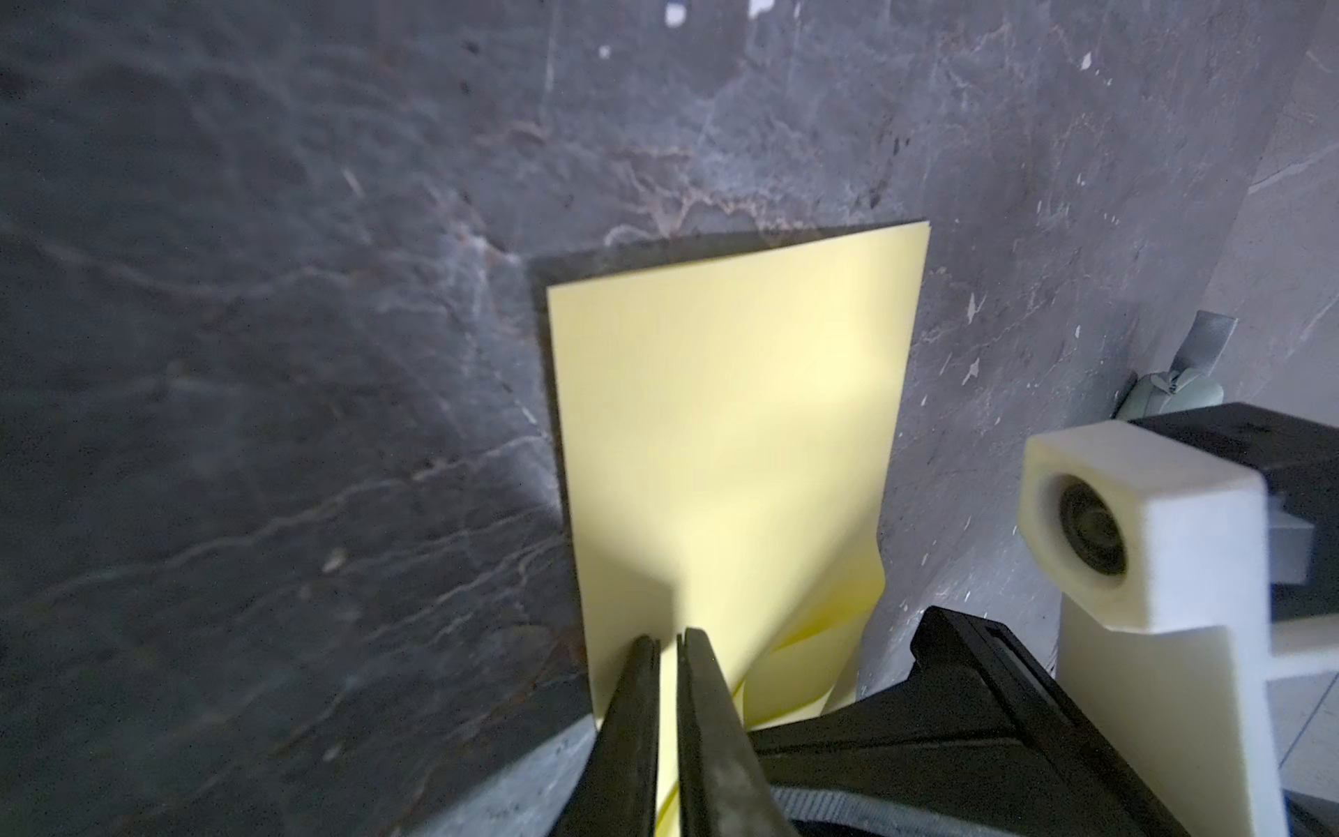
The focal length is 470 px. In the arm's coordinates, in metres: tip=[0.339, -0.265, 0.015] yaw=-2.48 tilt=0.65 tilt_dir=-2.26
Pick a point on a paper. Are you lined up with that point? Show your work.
Paper: pixel (727, 367)
Where the gripper would land if it went straight down: (652, 654)
Gap right in the image ≈ 0.014 m
Gap up in the image ≈ 0.056 m
Image right, in the arm's axes = (cos(yaw), sin(yaw)) = (cos(-2.48), sin(-2.48)) = (-0.789, -0.614)
Image up, in the arm's axes = (-sin(yaw), cos(yaw)) = (0.614, -0.789)
Move = gap right × image right + gap up × image up = 0.014 × (-0.789, -0.614) + 0.056 × (0.614, -0.789) = (0.023, -0.053) m
Target = tip + move = (0.339, -0.265) + (0.023, -0.053) = (0.362, -0.318) m
Distance to move = √(0.023² + (-0.053)²) = 0.058 m
Lined up (within 0.02 m)? 0.058 ≥ 0.02, so no
